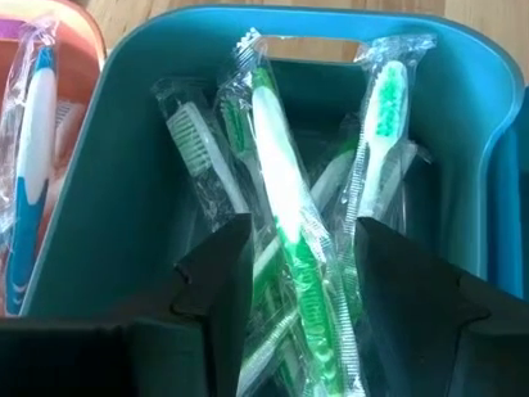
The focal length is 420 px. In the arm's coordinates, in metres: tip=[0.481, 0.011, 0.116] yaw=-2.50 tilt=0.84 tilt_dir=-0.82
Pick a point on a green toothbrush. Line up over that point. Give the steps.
Green toothbrush: at (284, 212)
Spot straight below the gripper: (310, 272)
Error right in the image ≈ -0.009 m
Error up in the image ≈ 0.020 m
Image right, in the arm's axes = (cos(yaw), sin(yaw)) = (cos(-2.50), sin(-2.50)) = (-0.801, -0.598)
Image up, in the arm's axes = (-sin(yaw), cos(yaw)) = (0.598, -0.801)
Move = error right · image right + error up · image up = -0.009 · (-0.801, -0.598) + 0.020 · (0.598, -0.801) = (0.019, -0.011) m
Goal = tip + move = (0.481, 0.011) + (0.019, -0.011) = (0.500, 0.000) m
Distance to move = √(0.019² + (-0.011)²) = 0.022 m
Lined up already (within 0.02 m)? 0.022 ≥ 0.02, so no
